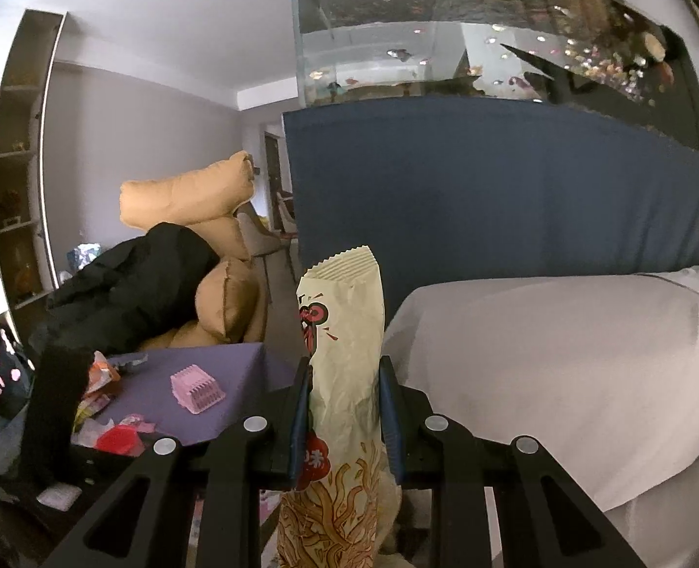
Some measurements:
Query: Point to the purple counter, then give the depth in millimeters.
Result: (x=241, y=364), 474 millimeters
Query: I'm trying to figure out if the tall snack packet or the spot at pixel (x=247, y=215) is closer to the camera. Which?
Result: tall snack packet
